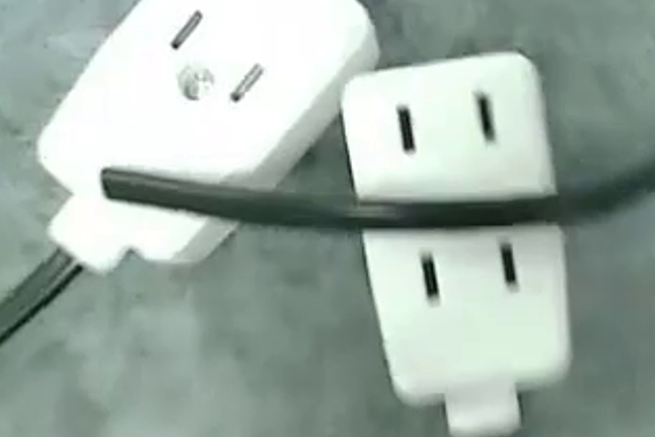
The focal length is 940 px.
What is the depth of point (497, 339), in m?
0.14
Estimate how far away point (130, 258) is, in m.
0.16
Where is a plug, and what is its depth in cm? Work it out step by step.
Location: (216, 84)
Opposite edges: (106, 37), (276, 180)
Span in pixels = √((276 − 106)² + (180 − 37)²) = 222 px
True span ≈ 3.2 cm
Distance from the camera = focal length × true span ÷ span in pixels = 940 × 3.2 ÷ 222 = 13.5 cm
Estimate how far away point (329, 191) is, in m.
0.16
